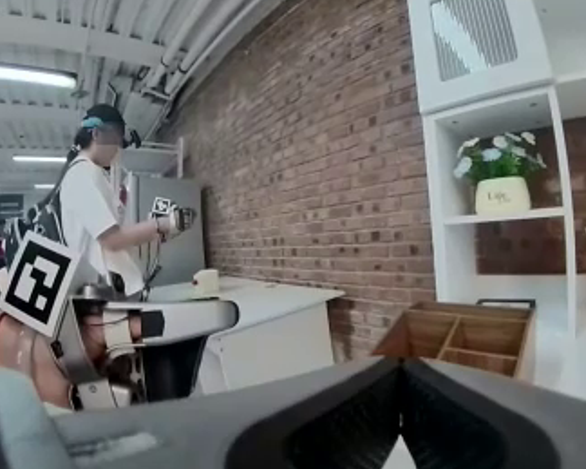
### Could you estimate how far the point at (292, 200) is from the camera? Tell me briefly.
The depth of the point at (292, 200) is 1466 mm.

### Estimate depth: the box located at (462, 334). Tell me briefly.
The estimated depth of the box located at (462, 334) from the camera is 309 mm.

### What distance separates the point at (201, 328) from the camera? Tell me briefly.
From the viewpoint of this photo, the point at (201, 328) is 228 mm away.

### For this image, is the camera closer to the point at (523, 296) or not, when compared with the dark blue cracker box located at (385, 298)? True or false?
No dark blue cracker box in view, so I can't say.

